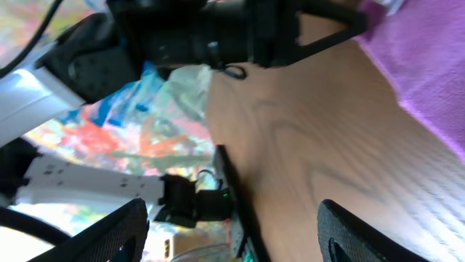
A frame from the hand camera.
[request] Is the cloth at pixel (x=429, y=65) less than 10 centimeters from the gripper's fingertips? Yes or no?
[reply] no
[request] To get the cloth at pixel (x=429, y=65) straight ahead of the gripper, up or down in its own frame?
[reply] up
